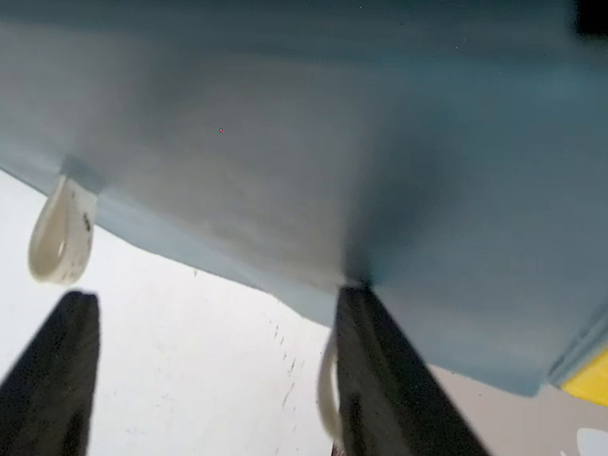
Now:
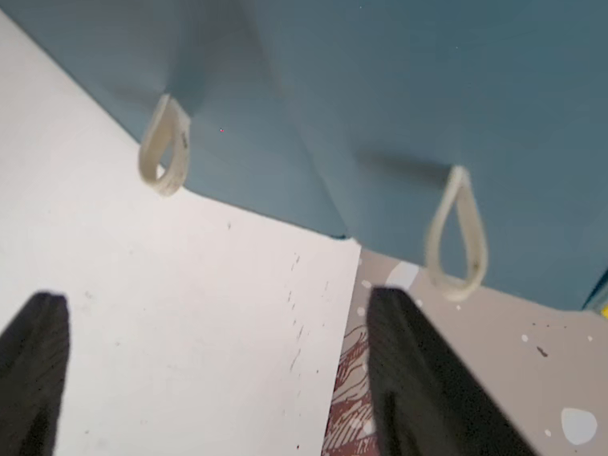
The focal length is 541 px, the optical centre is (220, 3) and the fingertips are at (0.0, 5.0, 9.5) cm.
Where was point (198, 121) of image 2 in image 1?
[107, 197]
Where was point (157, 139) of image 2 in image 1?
[52, 225]
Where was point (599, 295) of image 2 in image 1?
[552, 378]
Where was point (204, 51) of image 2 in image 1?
[86, 133]
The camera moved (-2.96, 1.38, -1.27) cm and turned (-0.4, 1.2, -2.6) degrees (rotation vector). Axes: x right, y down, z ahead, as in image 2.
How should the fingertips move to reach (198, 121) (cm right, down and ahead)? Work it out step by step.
Same point in image 1: (107, 197)
Lens distortion: small
With the camera's turn undone = (107, 197) rotated by (0.4, -1.2, 2.6) degrees = (87, 188)
Disparity in x = 87 - 198 = -111 px
Pixels from centre = 87 - 220 = -133 px
Depth = (focal length · move right - pixels from centre · move ahead) / disparity = (541 · (-2.96) - (-133) · (-1.27)) / (-111) = (-1601.36 - 168.91) / (-111) = -1770.27 / (-111) = 15.9 cm
Right of the camera ≈ -0.6 cm
Down from the camera ≈ 3.3 cm
Offset = (right, down, depth) - fingertips = (-0.6, 3.3, 15.9) - (0.0, 5.0, 9.5) = (-0.6, -1.7, 6.4) cm
Between the fingers? no
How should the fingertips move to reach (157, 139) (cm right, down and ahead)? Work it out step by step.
Same point in image 1: (52, 225)
Lens distortion: small
With the camera's turn undone = (52, 225) rotated by (0.4, -1.2, 2.6) degrees = (30, 214)
Disparity in x = 30 - 157 = -127 px
Pixels from centre = 30 - 220 = -190 px
Depth = (focal length · move right - pixels from centre · move ahead) / disparity = (541 · (-2.96) - (-190) · (-1.27)) / (-127) = (-1601.36 - 241.3) / (-127) = -1842.66 / (-127) = 14.5 cm
Right of the camera ≈ -1.7 cm
Down from the camera ≈ 3.4 cm
Offset = (right, down, depth) - fingertips = (-1.7, 3.4, 14.5) - (0.0, 5.0, 9.5) = (-1.7, -1.6, 5.0) cm
Between the fingers? no
